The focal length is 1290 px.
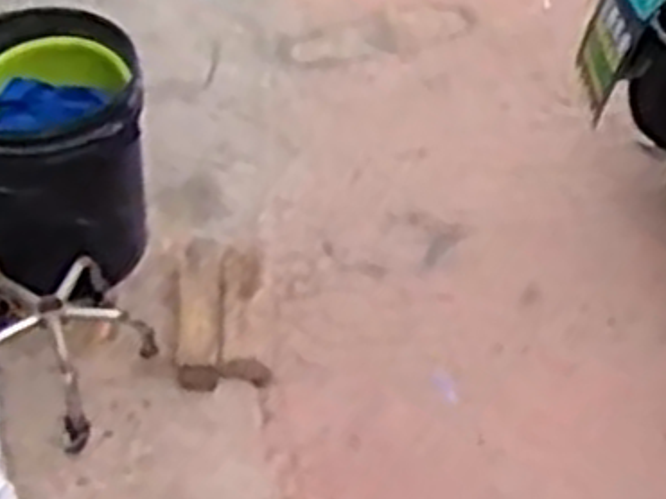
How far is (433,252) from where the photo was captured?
2.485 metres

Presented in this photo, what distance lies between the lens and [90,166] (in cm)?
211.9

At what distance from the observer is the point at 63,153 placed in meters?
2.082

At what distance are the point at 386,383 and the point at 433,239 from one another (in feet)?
1.169

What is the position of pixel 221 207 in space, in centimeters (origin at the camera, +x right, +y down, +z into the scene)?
(-21.9, -8.3, 252.5)

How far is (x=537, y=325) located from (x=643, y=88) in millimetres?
462

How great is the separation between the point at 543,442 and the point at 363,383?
0.317m

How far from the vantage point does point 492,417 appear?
86.97 inches

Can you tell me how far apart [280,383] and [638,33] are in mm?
866

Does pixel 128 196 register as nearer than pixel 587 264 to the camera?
Yes

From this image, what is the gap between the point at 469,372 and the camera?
229.3 cm

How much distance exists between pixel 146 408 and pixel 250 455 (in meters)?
0.189

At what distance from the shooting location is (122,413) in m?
2.110

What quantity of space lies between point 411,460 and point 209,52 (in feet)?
3.707

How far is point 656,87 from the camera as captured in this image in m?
2.388

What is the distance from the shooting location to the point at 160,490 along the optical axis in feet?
6.783

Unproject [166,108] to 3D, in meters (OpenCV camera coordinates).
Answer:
(-0.350, -0.296, 2.689)

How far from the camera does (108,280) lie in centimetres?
232.7

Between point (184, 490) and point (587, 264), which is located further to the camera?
point (587, 264)

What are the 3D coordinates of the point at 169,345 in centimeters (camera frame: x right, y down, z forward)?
(-28.1, 16.5, 220.2)
